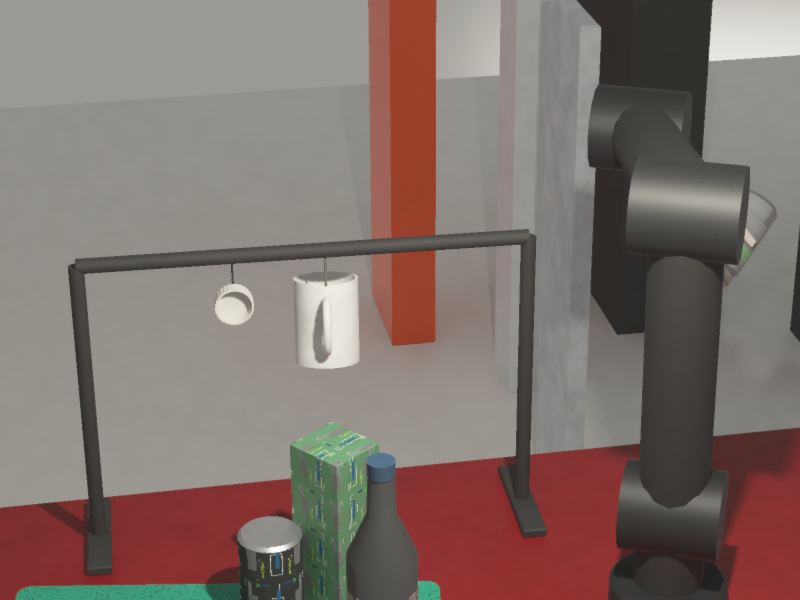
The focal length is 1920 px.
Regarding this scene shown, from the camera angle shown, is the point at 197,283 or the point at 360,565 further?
the point at 197,283

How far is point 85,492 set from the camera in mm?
4212

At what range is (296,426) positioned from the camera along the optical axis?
4.47 meters

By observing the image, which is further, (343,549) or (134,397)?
(134,397)

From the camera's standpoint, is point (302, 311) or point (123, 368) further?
point (123, 368)

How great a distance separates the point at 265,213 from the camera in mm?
5594

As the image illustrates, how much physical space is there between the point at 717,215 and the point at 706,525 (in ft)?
1.29

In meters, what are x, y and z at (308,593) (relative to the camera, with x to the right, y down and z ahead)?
(-0.107, 0.344, 2.249)

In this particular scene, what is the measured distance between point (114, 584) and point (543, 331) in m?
1.77

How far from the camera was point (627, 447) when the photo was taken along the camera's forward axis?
8.469 ft

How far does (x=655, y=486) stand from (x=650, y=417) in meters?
0.09

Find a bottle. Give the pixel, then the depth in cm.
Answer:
(381,542), 197.9 cm

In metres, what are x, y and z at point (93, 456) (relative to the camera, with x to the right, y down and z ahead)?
(-0.371, 0.189, 2.323)

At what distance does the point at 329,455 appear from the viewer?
2155 mm

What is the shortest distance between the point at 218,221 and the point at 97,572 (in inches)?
129.26

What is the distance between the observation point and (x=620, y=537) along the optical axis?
2.18 m

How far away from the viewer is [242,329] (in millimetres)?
4921

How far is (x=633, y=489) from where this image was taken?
216.3 cm

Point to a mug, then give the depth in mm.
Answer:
(326, 319), 2253 mm
